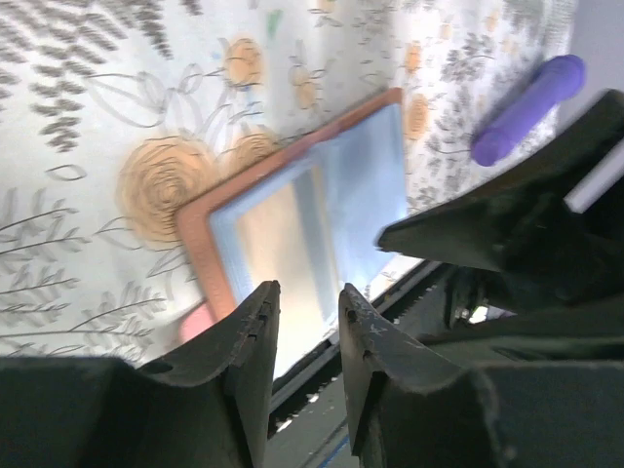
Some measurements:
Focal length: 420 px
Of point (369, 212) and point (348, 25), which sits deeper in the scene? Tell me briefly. Looks like point (369, 212).
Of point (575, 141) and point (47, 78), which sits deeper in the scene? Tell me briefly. Looks like point (575, 141).
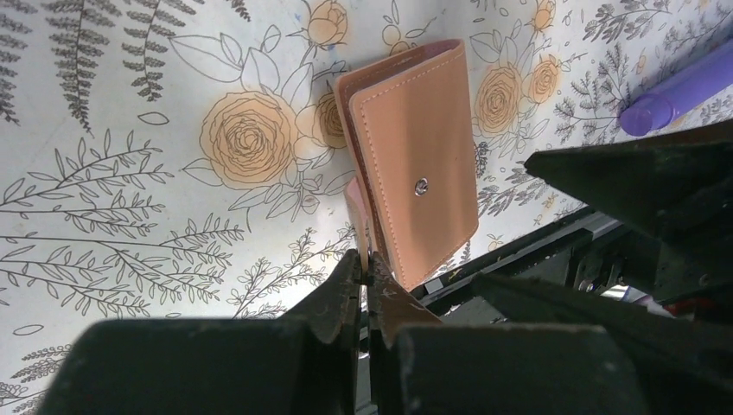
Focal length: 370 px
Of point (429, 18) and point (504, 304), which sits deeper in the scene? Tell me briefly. Looks like point (429, 18).
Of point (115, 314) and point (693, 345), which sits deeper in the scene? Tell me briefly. Looks like point (115, 314).
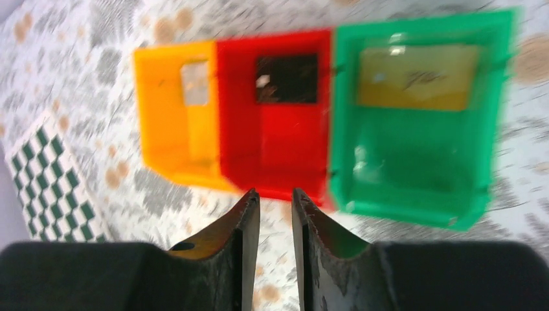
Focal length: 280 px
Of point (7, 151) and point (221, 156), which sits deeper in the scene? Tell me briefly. Looks like point (7, 151).
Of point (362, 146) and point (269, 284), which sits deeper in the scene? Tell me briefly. Looks like point (269, 284).
